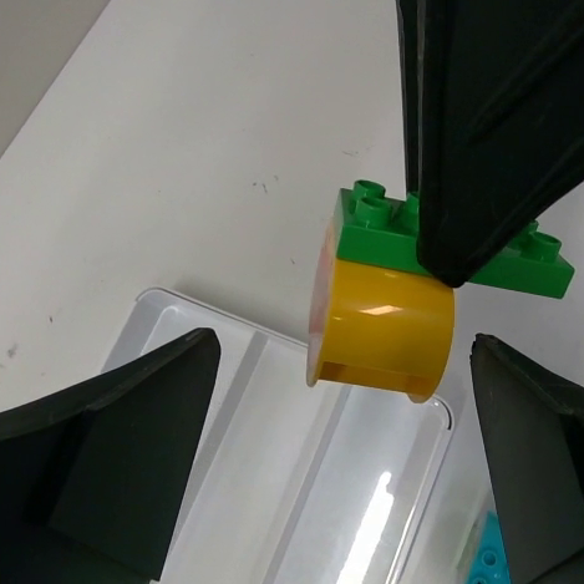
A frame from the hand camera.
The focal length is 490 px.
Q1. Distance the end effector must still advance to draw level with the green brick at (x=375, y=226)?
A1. roughly 1.1 cm

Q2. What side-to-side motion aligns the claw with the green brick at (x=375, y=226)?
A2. right: 1.0 cm

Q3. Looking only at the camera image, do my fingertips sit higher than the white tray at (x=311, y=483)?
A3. yes

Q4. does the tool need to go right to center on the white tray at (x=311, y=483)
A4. no

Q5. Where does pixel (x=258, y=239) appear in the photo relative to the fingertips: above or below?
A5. above

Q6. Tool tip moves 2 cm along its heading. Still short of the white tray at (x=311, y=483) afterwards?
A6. yes

